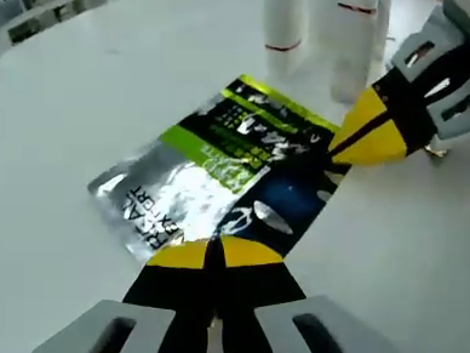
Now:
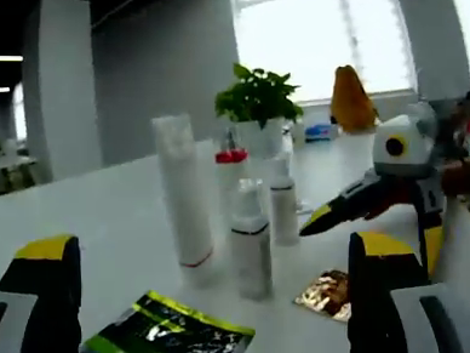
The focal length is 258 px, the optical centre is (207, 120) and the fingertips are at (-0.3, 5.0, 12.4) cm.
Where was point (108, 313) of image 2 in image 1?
[187, 106]
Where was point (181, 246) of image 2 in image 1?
[272, 26]
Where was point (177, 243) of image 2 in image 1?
[268, 21]
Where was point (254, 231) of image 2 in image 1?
[364, 8]
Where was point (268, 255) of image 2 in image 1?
[369, 51]
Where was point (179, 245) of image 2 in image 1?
[271, 24]
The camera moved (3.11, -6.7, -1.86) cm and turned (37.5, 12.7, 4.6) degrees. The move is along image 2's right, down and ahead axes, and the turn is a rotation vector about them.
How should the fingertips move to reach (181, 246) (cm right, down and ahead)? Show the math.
In image 1: (272, 26)
Lens distortion: too large to triangulate
Depth by eye: about 23.6 cm
Right of the camera: about -2.7 cm
Down from the camera: about 12.7 cm
From the fingertips = (right, down, depth) - fingertips = (-2.7, 12.7, 23.6) - (-0.3, 5.0, 12.4) = (-2.4, 7.7, 11.2) cm
Would closing now pinch that exact spot? no
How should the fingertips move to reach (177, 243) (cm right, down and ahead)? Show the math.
In image 1: (268, 21)
Lens distortion: too large to triangulate
Depth by eye: about 23.8 cm
Right of the camera: about -3.0 cm
Down from the camera: about 12.4 cm
From the fingertips = (right, down, depth) - fingertips = (-3.0, 12.4, 23.8) - (-0.3, 5.0, 12.4) = (-2.7, 7.4, 11.4) cm
Would closing now pinch that exact spot? no
